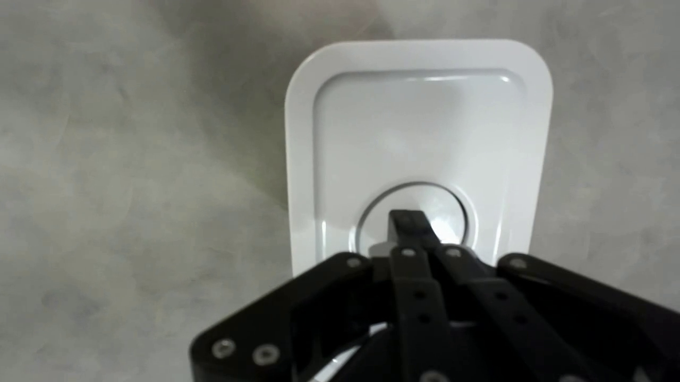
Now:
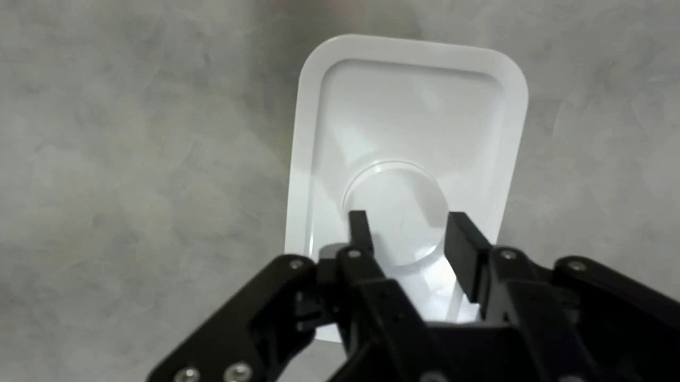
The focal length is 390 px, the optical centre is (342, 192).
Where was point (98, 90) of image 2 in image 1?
[2, 157]
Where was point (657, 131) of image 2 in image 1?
[618, 66]
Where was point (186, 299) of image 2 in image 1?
[174, 353]
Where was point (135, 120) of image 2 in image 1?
[58, 180]
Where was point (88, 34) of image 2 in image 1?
out of view
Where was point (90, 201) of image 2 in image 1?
[33, 281]
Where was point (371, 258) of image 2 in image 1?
on the gripper
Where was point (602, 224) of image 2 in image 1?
[581, 171]
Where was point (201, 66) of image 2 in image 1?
[118, 103]
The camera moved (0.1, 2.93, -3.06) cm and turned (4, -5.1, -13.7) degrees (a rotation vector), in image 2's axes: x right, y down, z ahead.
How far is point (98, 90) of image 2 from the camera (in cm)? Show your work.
Match in image 1: (2, 157)
Lens distortion: small
Corrected for the turn = (2, 157) rotated by (-4, 5.1, 13.7) degrees = (75, 116)
Shift in y = 116 − 90 = 26 px
Pixels from centre = 116 − 192 = -76 px
Depth = (focal length × move down − pixels from centre × move ahead) / shift = (390 × 2.93 − (-76) × (-3.06)) / 26 = (1142.7 − 232.56) / 26 = 910.14 / 26 = 35.0 cm
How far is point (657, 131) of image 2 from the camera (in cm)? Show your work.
Match in image 1: (618, 66)
Lens distortion: small
Corrected for the turn = (618, 66) rotated by (-4, 5.1, 13.7) degrees = (690, 164)
Shift in x = 690 − 657 = 33 px
Pixels from centre = 690 − 342 = 348 px
Depth = (focal length × move right − pixels from centre × move ahead) / shift = (390 × 0.1 − 348 × (-3.06)) / 33 = (39 − (-1064.88)) / 33 = 1103.88 / 33 = 33.5 cm
